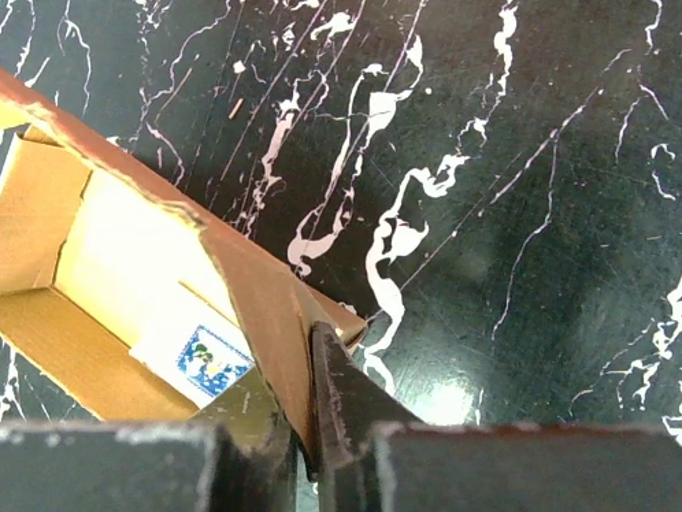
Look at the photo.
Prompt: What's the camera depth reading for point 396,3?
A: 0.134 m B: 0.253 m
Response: B

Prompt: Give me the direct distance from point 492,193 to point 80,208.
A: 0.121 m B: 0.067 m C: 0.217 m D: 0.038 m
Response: C

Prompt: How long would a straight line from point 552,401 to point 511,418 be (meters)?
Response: 0.019 m

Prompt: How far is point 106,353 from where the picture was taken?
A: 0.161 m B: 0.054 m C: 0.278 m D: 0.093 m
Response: C

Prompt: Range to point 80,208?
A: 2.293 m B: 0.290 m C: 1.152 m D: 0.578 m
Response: B

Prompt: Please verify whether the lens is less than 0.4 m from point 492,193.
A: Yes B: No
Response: A

